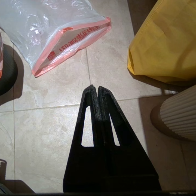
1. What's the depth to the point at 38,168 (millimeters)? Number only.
602
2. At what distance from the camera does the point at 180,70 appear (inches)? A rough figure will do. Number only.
22
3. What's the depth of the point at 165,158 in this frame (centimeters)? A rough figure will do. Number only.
66
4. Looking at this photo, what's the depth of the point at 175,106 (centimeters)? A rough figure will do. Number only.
52
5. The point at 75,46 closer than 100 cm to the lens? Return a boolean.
true
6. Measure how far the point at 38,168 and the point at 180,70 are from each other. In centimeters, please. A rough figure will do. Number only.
57
